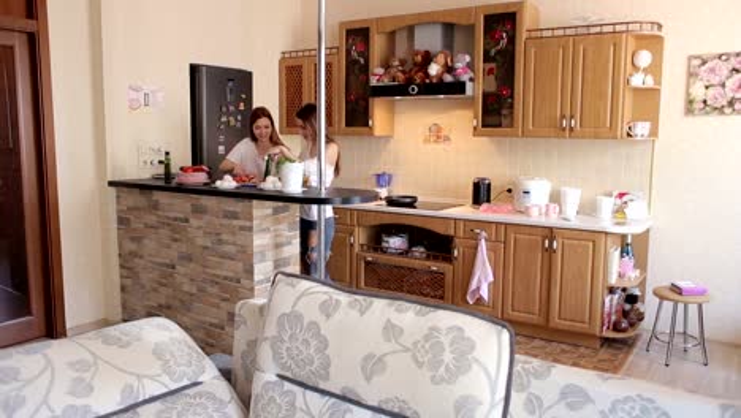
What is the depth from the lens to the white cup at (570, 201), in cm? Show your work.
Opposite edges: (570, 186), (570, 220)
Real span across the view: about 22.3 cm
Span in the image = 220 - 186 = 34 px
Focal length: about 630 px
Depth = focal length * real span / span in the image = 630 * 22.3 / 34 = 413.2 cm
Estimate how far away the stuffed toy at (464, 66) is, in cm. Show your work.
Opposite edges: (463, 52), (463, 80)
Real span across the view: about 19.9 cm
Span in the image = 80 - 52 = 28 px
Depth = focal length * real span / span in the image = 630 * 19.9 / 28 = 447.8 cm
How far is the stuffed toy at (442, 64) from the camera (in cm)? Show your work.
Opposite edges: (440, 50), (440, 81)
Real span across the view: about 22.1 cm
Span in the image = 81 - 50 = 31 px
Depth = focal length * real span / span in the image = 630 * 22.1 / 31 = 449.1 cm
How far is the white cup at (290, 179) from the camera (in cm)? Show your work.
Opposite edges: (291, 162), (291, 193)
Real span across the view: about 16.4 cm
Span in the image = 193 - 162 = 31 px
Depth = focal length * real span / span in the image = 630 * 16.4 / 31 = 333.3 cm
